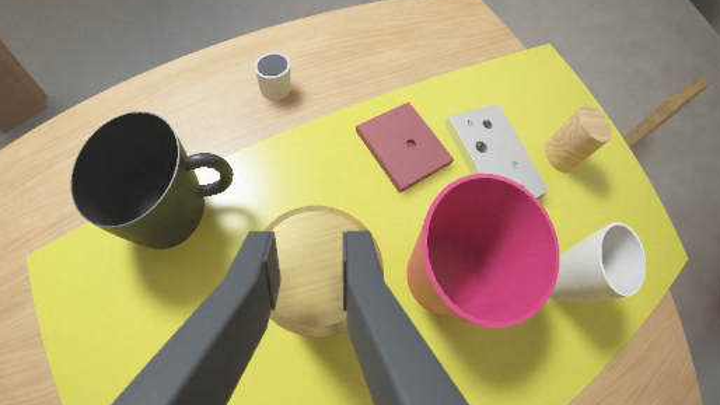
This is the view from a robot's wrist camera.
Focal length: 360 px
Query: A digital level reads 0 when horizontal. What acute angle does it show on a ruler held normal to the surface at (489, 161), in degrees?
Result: 90
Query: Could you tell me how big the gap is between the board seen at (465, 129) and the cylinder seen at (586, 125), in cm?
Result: 3.2
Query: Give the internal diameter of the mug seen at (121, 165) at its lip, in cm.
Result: 8.3
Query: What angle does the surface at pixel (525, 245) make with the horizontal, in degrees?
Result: 81
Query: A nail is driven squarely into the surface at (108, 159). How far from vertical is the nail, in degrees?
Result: 86
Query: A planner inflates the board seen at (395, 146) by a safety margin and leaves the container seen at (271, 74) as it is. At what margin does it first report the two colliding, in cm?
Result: 7.4
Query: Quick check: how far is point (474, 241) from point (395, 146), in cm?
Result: 10.3
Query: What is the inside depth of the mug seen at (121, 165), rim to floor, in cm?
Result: 7.6
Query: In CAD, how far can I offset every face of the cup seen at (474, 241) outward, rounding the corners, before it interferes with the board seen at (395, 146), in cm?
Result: 4.3
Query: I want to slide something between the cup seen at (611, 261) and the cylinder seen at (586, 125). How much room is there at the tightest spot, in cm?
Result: 8.6
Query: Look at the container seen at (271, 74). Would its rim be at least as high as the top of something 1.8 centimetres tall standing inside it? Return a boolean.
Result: True
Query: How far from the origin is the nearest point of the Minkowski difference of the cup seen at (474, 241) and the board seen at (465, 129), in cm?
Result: 3.5
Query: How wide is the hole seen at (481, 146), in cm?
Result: 1.2
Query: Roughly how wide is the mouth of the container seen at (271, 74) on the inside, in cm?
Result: 2.8
